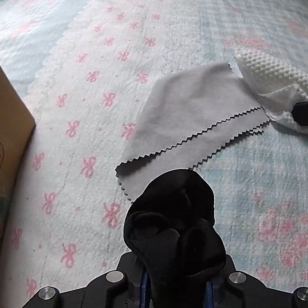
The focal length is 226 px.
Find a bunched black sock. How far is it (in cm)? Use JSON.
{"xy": [176, 232], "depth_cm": 8.9}
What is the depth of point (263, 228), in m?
0.123
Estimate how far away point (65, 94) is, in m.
0.170
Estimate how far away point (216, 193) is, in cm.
13.3
